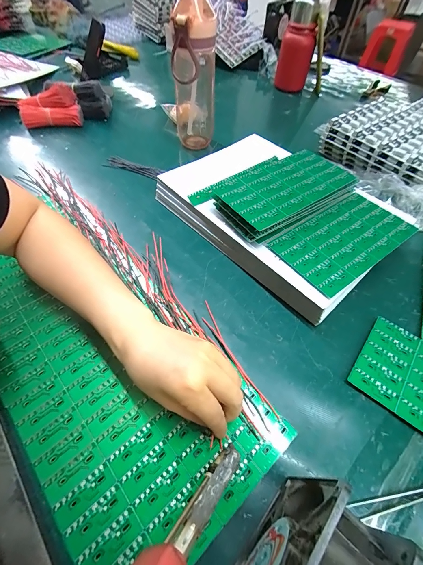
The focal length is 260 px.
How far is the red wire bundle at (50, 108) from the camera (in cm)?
57.1
